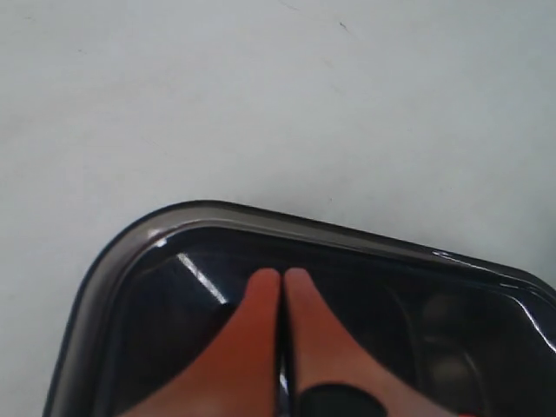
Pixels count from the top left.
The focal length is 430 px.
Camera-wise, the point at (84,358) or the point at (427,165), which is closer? point at (84,358)
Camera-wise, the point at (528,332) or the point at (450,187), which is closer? point at (528,332)
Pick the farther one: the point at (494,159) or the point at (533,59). point at (533,59)
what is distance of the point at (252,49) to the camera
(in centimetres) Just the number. 32.3
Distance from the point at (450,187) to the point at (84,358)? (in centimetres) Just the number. 27.8
